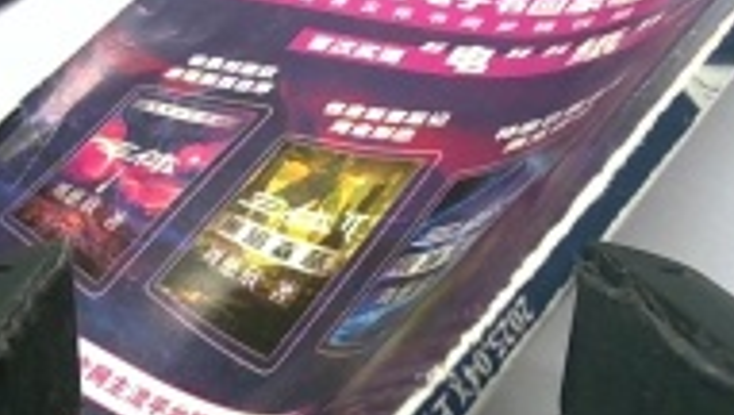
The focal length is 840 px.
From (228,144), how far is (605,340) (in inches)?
5.17

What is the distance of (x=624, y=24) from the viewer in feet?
0.743

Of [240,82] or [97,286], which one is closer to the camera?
[97,286]

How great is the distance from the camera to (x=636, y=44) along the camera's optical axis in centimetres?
21.5

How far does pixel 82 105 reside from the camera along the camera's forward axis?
0.731 ft

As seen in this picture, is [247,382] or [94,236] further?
[94,236]

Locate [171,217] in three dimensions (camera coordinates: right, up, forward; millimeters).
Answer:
(-46, -2, 192)

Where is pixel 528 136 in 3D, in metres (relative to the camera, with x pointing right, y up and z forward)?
(0.036, 0.016, 0.201)

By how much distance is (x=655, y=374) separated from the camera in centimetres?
8.8

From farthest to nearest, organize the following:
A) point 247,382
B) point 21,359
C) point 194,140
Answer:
1. point 194,140
2. point 247,382
3. point 21,359

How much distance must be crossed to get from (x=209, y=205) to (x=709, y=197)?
111 millimetres

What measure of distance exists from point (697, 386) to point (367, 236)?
0.353 feet

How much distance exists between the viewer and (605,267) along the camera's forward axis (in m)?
0.099

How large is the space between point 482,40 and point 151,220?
3.94 inches

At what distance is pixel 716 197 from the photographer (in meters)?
0.194

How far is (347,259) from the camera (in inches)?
7.09

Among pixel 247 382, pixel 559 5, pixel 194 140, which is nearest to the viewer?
pixel 247 382

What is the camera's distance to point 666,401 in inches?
3.40

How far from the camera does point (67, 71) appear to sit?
23.3 centimetres

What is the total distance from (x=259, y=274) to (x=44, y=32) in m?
0.139

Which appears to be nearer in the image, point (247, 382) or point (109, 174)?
point (247, 382)

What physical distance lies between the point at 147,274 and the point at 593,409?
11.1 cm

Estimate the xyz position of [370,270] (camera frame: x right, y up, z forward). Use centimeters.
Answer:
(0.0, -1.3, 17.7)
